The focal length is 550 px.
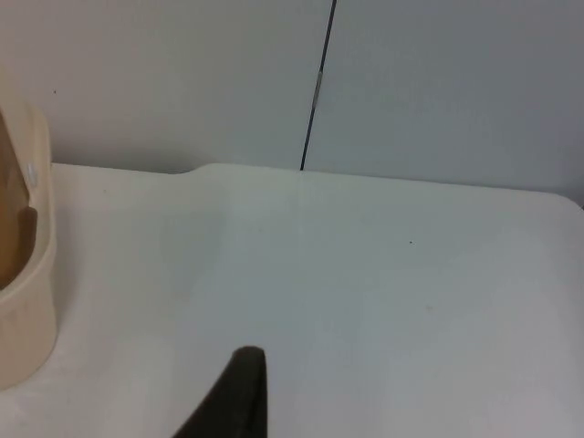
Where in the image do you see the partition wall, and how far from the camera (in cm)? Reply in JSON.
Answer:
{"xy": [438, 82], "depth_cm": 63.7}

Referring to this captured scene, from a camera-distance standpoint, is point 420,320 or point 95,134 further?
point 95,134

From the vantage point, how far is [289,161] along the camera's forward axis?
28.94 inches

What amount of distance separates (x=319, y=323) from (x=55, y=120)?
15.91 inches

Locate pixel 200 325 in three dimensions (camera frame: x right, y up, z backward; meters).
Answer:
(-0.090, -0.090, -0.552)

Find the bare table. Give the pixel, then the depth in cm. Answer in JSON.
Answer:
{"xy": [365, 292], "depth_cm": 61.2}

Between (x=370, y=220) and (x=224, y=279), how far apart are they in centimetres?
20.8

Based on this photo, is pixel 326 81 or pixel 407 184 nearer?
pixel 326 81

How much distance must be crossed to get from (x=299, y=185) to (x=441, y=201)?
19.0 centimetres

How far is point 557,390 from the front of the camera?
554 millimetres

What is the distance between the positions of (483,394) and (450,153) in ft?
1.051

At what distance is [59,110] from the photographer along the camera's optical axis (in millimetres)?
667

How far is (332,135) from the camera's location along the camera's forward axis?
0.699 meters

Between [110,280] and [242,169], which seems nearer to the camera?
[110,280]

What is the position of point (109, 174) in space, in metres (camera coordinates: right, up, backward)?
(-0.225, 0.075, -0.694)

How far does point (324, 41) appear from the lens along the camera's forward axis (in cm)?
59.4

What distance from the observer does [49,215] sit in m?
0.444

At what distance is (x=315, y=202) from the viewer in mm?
708

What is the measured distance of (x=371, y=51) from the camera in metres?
0.604
